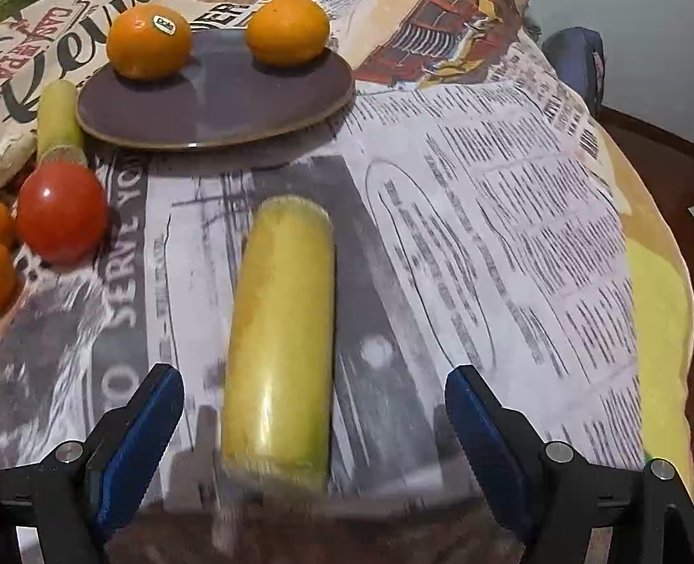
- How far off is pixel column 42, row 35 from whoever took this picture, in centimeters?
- 30.2 centimeters
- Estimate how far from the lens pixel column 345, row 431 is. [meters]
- 0.139 meters
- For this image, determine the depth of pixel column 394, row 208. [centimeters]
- 19.9 centimeters
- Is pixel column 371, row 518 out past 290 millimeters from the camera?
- no
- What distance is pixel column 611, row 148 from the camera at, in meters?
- 0.269 meters
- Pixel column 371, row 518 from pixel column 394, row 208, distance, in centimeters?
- 14.4 centimeters
